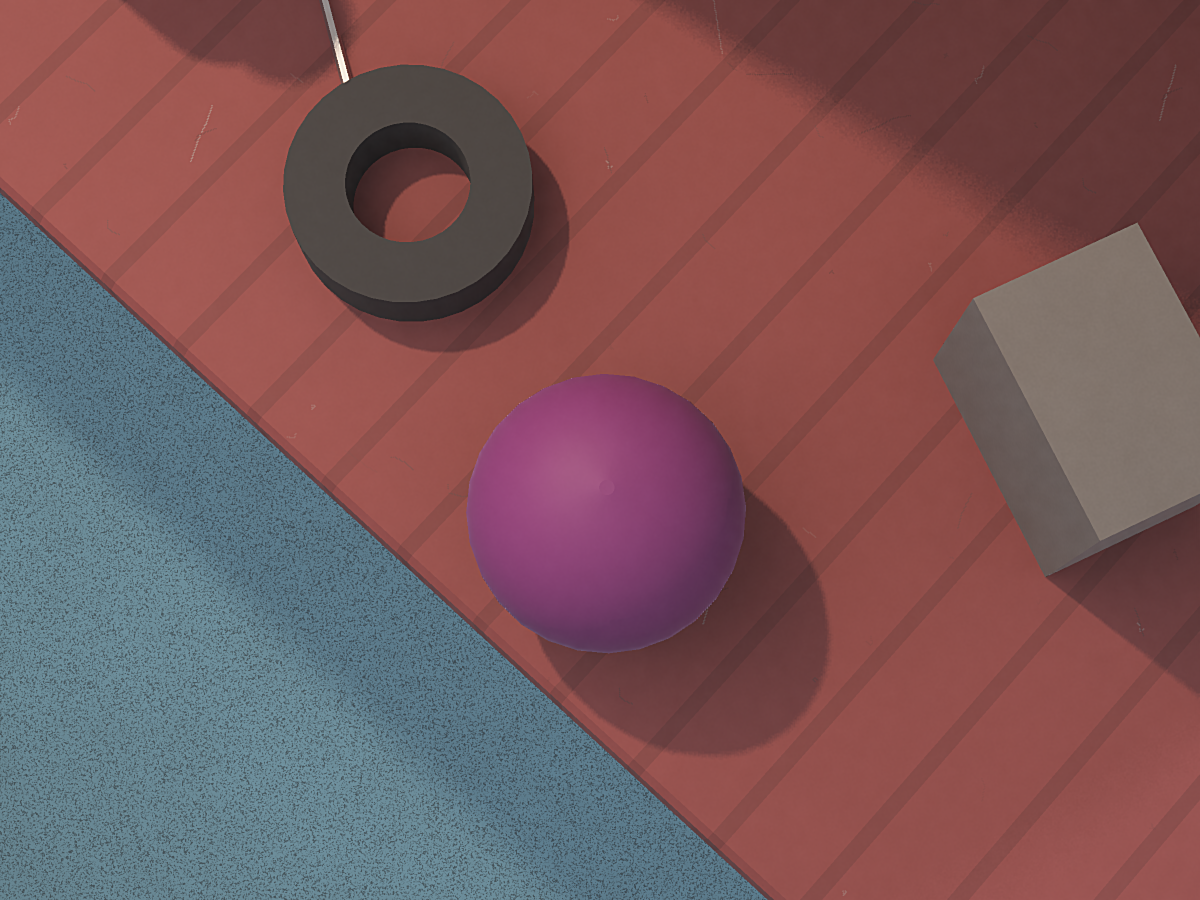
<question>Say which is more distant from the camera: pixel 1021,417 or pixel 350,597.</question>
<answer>pixel 350,597</answer>
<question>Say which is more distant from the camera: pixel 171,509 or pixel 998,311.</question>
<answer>pixel 171,509</answer>
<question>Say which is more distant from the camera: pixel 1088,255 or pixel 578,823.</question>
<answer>pixel 578,823</answer>
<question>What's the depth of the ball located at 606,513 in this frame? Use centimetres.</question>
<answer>46.6</answer>
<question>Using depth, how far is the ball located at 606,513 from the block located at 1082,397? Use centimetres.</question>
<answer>11.3</answer>
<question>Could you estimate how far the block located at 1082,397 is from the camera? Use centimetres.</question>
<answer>47.9</answer>
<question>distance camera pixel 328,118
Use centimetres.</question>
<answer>53.5</answer>
